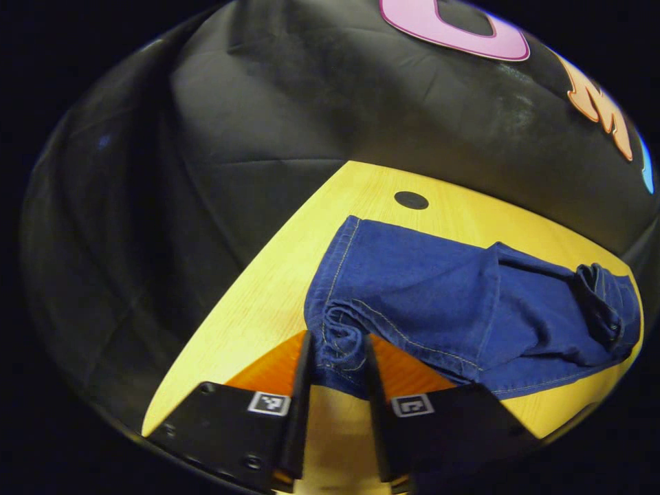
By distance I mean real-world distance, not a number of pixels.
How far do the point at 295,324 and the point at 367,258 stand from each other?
0.10 meters

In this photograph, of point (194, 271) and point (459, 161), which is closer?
point (459, 161)

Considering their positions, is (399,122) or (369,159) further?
(369,159)

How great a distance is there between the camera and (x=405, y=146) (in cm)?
35.9

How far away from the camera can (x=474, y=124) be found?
269 mm

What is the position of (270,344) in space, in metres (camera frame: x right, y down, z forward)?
(-0.042, 0.076, 0.135)

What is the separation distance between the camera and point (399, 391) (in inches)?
2.64

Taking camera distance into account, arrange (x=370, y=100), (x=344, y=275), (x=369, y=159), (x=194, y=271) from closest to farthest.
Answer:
(x=344, y=275) < (x=370, y=100) < (x=369, y=159) < (x=194, y=271)

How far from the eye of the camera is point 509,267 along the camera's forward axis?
0.608 feet

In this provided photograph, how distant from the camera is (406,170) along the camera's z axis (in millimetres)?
399

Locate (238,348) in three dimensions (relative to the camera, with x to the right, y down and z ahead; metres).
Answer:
(-0.065, 0.080, 0.129)

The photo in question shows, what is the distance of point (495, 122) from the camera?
9.64 inches

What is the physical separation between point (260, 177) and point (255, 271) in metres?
0.34

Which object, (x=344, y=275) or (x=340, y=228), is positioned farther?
(x=340, y=228)

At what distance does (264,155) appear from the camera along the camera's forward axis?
1.362ft

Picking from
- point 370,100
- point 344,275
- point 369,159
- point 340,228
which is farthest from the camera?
point 369,159

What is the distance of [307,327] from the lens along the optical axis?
143mm

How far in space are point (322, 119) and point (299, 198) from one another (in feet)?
0.67

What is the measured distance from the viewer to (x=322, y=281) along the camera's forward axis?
0.18 meters

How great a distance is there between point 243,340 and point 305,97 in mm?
439

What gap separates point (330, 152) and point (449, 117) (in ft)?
0.81

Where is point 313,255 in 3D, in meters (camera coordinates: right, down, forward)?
(-0.016, 0.008, 0.206)

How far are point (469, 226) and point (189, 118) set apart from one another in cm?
59.1
